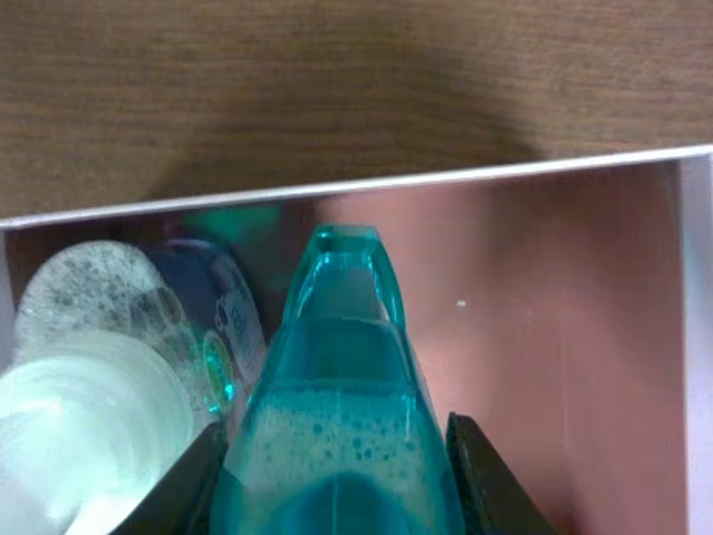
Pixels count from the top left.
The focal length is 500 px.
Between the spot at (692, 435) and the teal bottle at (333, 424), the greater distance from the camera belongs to the spot at (692, 435).
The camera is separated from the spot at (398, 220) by 8.6 inches.
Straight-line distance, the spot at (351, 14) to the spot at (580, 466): 8.7 inches.
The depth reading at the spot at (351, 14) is 8.3 inches.
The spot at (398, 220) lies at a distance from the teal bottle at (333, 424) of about 6.0 inches.
